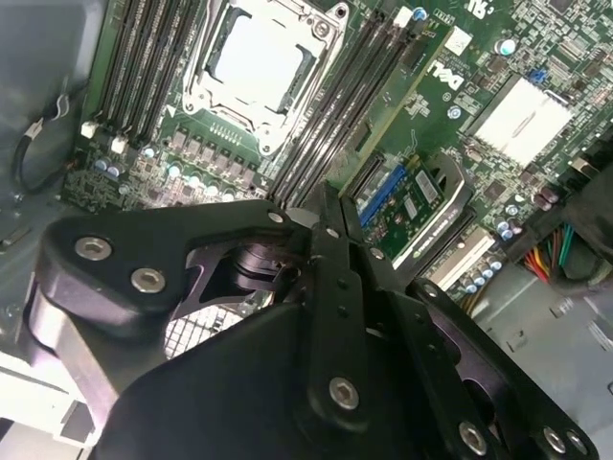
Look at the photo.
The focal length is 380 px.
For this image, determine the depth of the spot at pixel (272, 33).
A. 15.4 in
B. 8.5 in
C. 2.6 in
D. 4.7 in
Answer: B
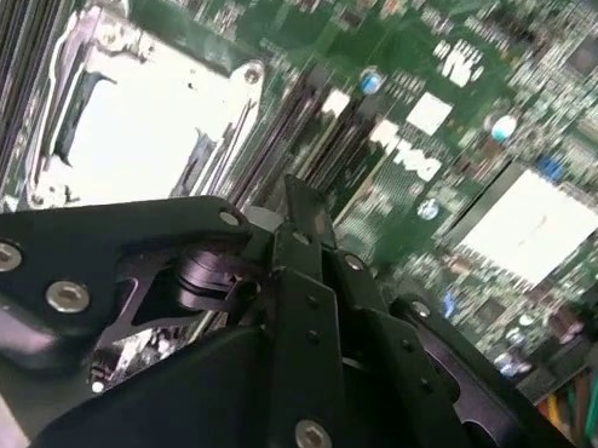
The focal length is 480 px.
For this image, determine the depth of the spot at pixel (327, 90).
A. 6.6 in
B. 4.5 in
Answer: A
